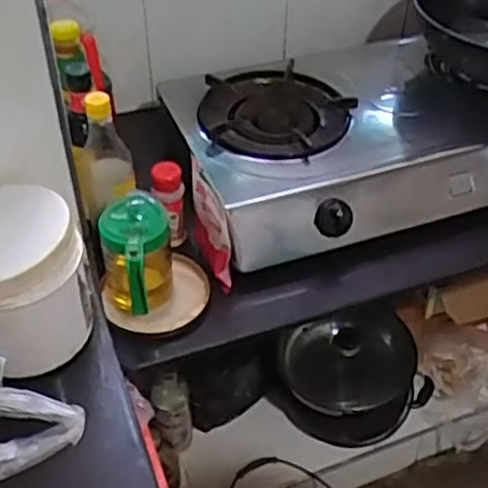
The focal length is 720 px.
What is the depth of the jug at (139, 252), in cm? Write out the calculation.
Endpoints: (129, 192), (147, 313)
Actual size ≈ 15.5 cm
Apparent size = √((147 − 129)² + (313 − 192)²) = 122 px
Distance from the camera = focal length × actual size ÷ apparent size = 720 × 15.5 ÷ 122 = 91.5 cm
